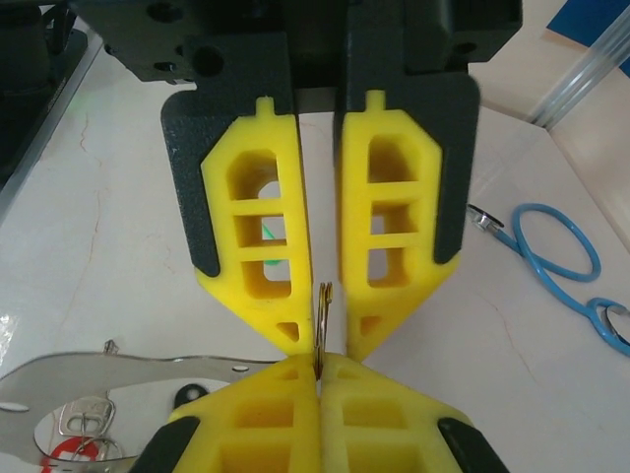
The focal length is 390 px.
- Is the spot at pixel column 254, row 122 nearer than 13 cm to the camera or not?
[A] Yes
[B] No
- A
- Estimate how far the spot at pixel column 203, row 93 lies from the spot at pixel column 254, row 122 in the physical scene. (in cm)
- 1.1 cm
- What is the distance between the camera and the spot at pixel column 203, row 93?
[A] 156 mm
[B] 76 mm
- B
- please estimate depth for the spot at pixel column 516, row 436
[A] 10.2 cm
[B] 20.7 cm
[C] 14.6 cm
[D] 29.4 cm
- D
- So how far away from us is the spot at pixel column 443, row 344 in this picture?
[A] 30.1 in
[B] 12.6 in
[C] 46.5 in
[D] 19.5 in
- B
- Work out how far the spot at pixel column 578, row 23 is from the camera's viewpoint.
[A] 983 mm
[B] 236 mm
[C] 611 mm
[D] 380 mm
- C
